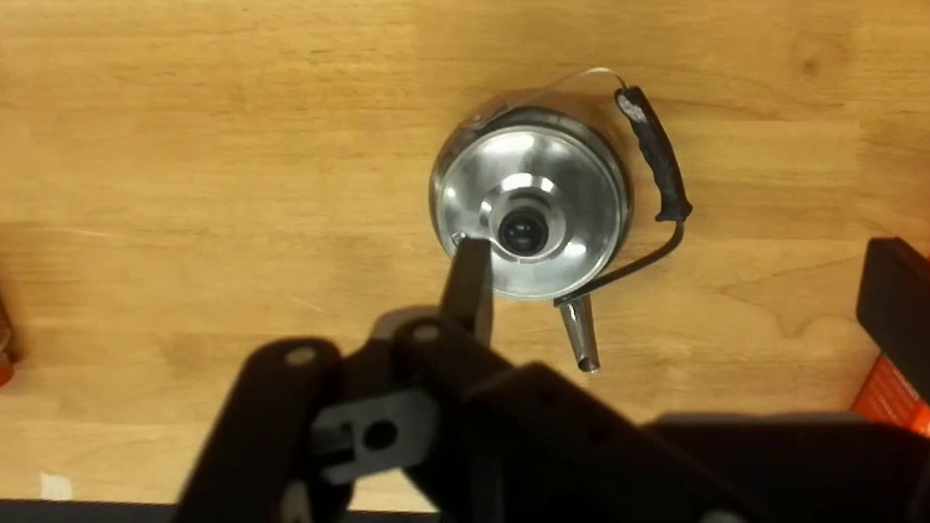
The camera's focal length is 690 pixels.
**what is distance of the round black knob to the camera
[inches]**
Estimated at 13.3 inches.

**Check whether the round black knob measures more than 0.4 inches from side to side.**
Yes

